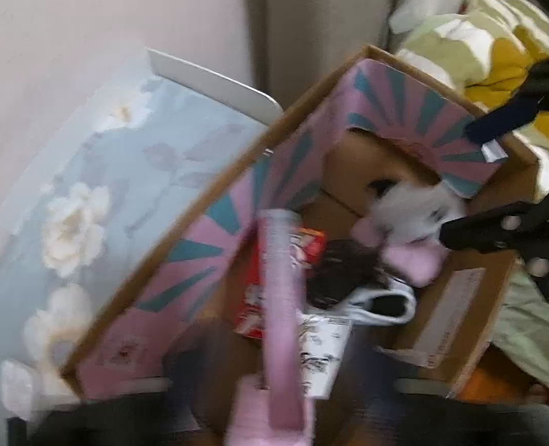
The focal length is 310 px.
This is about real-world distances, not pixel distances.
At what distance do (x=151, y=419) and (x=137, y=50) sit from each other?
0.41 m

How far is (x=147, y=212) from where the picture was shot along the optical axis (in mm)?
301

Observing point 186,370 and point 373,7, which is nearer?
point 186,370

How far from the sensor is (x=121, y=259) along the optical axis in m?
0.28

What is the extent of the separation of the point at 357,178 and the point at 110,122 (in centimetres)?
30.5

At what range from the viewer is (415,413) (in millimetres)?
60

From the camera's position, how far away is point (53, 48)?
8.96 inches

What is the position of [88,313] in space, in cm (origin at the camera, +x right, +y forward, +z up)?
(-18.3, 25.9, -8.2)

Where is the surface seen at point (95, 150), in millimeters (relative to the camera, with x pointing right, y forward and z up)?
(-219, 336, 96)

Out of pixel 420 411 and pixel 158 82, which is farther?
pixel 158 82

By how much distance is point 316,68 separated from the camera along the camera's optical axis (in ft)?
1.62

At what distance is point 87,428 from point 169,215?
0.26m

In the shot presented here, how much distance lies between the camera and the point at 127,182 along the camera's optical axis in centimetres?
31.6

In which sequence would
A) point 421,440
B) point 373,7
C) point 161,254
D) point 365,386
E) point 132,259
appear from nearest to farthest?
point 421,440
point 365,386
point 161,254
point 132,259
point 373,7

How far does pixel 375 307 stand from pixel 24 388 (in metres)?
0.37

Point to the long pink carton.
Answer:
(280, 321)

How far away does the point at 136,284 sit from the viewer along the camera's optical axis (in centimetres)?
17.5

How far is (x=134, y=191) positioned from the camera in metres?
0.31
